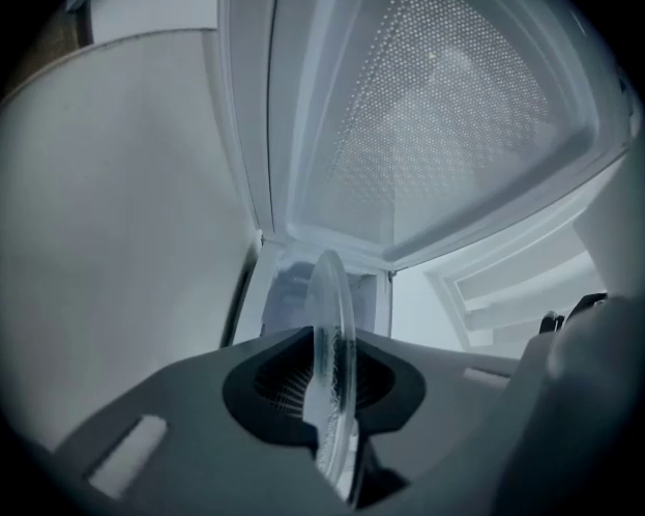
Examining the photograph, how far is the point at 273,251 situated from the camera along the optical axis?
0.783 feet

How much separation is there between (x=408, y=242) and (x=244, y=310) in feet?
0.760

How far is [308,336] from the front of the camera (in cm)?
9.9

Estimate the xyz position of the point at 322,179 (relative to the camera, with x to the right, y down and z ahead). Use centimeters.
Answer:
(0.0, -6.3, 11.7)

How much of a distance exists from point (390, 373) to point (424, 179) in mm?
123

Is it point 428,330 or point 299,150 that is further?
point 428,330

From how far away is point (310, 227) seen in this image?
7.57 inches

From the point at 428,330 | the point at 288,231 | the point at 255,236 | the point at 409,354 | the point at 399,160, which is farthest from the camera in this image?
the point at 428,330

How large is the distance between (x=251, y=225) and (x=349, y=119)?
6.92 inches

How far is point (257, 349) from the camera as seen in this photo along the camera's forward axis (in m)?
0.074

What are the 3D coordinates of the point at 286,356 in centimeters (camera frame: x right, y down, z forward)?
(-2.0, 5.5, 7.8)

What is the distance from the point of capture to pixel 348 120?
6.9 cm

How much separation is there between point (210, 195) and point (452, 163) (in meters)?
0.171

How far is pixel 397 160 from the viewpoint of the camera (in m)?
0.087

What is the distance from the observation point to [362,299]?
0.969 ft

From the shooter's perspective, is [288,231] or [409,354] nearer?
[409,354]

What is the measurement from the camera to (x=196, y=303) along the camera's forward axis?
0.362 ft
